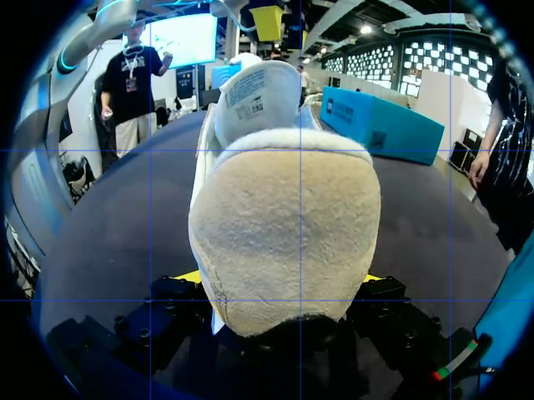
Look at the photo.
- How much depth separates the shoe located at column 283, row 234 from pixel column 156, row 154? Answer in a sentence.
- Along the optical axis, pixel column 156, row 154 is offset behind the shoe located at column 283, row 234 by 27.6cm.
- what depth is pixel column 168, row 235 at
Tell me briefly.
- Pixel column 168, row 235 sits 16.1cm from the camera.
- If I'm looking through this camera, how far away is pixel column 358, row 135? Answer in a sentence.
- From the viewpoint of this photo, pixel column 358, row 135 is 36.4cm away.
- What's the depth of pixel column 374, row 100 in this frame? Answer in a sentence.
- Relative to the camera, pixel column 374, row 100 sits at a depth of 28.2cm.
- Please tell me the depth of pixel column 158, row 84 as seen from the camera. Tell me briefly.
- The camera is separated from pixel column 158, row 84 by 246.9cm.
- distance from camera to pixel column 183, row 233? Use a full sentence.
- The distance between the camera and pixel column 183, row 233 comes out to 16.6cm.
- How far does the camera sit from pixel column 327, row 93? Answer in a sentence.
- The distance from the camera to pixel column 327, row 93 is 52.8cm.
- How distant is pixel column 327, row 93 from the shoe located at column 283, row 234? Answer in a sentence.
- Between the shoe located at column 283, row 234 and pixel column 327, row 93, the distance is 65.2cm.
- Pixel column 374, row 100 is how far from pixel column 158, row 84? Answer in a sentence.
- The 3D distance between pixel column 158, row 84 and pixel column 374, row 100 comes to 431.1cm.
